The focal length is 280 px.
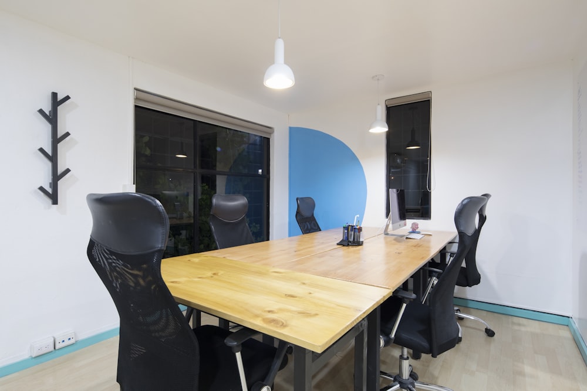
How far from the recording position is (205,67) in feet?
10.0

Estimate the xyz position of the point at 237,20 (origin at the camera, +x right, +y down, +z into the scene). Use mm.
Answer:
(-442, -1378, 2236)

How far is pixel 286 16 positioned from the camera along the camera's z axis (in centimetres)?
216

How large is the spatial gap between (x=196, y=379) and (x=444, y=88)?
13.0 ft

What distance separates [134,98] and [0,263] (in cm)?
177

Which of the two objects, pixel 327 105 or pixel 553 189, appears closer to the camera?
pixel 553 189

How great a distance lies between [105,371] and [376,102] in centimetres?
418

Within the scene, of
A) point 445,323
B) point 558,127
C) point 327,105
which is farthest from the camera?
point 327,105

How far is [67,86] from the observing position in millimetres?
2414

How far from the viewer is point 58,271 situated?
2365mm

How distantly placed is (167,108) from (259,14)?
160 cm

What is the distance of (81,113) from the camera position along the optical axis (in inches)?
98.6

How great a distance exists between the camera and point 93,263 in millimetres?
1038

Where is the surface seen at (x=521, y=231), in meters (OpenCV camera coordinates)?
(2.47, 0.39, 3.08)

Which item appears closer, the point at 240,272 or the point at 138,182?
the point at 240,272

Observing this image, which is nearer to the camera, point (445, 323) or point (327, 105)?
point (445, 323)

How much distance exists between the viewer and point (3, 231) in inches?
82.6

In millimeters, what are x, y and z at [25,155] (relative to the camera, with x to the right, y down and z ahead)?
(-2073, -309, 2195)

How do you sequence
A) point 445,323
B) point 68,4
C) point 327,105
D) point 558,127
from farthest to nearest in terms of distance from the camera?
1. point 327,105
2. point 558,127
3. point 68,4
4. point 445,323

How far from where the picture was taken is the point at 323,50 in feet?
8.75

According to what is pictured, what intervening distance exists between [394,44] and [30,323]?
3797 millimetres

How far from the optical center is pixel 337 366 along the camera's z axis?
2.16 metres

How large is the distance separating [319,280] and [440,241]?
5.93 ft
